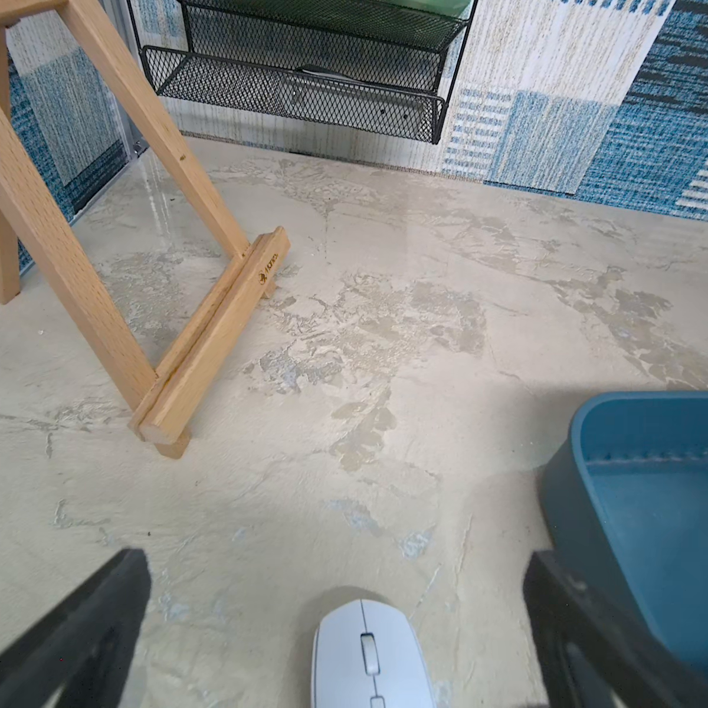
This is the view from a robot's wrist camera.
### How far should the hand move laterally to line up with the white mouse seen at (366, 655)?
1.2 cm right

### 8 cm forward along the gripper axis — would that still leave it short of the white mouse seen at (366, 655)? Write 1 for yes and 0 for no.
0

